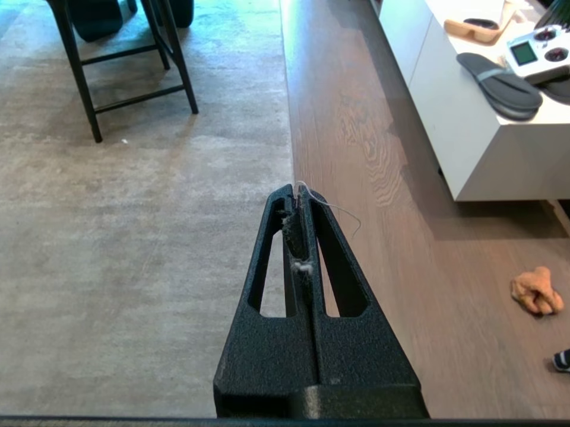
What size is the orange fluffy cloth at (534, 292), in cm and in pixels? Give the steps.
Physical span ≈ 11.9 cm
Edges: (526, 272), (544, 314)
Span in the image = √((544 - 526)² + (314 - 272)²) = 46 px
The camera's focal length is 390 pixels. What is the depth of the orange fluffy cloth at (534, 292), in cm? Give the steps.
Distance = focal length · physical span / span in the image = 390 · 11.9 / 46 = 100.9 cm
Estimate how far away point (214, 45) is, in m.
1.91
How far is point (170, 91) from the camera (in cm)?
148.9
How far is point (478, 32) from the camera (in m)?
1.14
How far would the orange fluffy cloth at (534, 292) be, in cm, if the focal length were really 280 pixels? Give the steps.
Distance = focal length · physical span / span in the image = 280 · 11.9 / 46 = 72.4 cm
